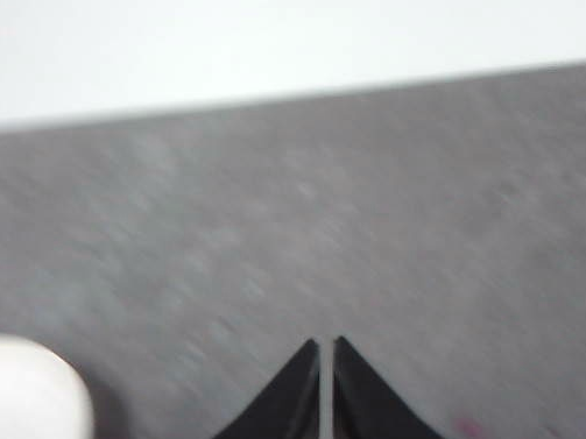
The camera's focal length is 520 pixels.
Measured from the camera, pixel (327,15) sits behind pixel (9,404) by 35.2 centimetres.
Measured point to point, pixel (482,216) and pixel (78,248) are 32.7 centimetres apart.
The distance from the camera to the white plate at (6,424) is 29.2 centimetres.
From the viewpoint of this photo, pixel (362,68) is 68.4 centimetres away.
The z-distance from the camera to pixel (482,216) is 39.5 centimetres.
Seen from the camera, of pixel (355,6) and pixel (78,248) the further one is pixel (355,6).
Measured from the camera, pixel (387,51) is 67.0 centimetres away.
